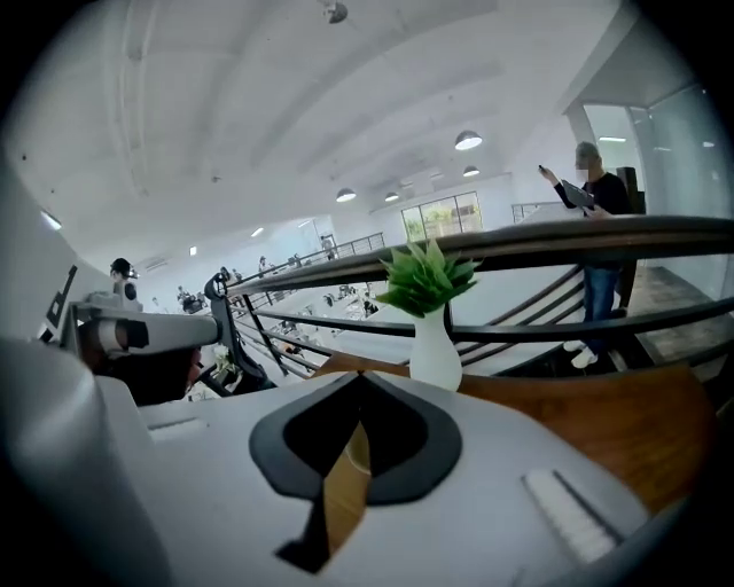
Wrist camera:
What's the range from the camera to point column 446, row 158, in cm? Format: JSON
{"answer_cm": 517.7}
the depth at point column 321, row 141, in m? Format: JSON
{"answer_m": 3.478}
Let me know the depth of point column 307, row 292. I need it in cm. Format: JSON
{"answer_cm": 542.6}
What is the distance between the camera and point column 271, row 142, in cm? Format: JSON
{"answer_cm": 289.3}
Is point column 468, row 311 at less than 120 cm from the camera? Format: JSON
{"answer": false}
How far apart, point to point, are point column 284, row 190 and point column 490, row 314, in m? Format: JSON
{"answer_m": 5.484}
